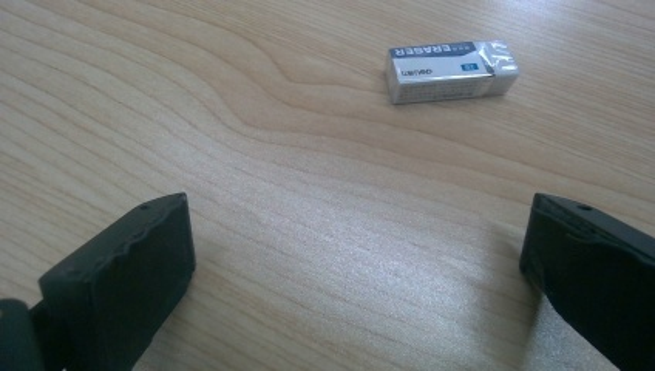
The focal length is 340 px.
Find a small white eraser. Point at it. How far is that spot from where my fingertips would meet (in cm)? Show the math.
Where the fingertips would meet: at (353, 210), depth ≈ 11.2 cm
Small white eraser: at (458, 70), depth ≈ 11.4 cm
Forward = object depth − fingertip depth = 11.4 − 11.2 = 0.2 cm
Right of the fingertips ≈ 3.6 cm
Down from the fingertips ≈ -4.8 cm
Distance = √(forward² + right² + down²) = √(0.2² + 3.6² + (-4.8)²) = 6.0 cm
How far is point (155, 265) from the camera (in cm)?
6.8
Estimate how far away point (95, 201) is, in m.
0.105
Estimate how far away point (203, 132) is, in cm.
11.7
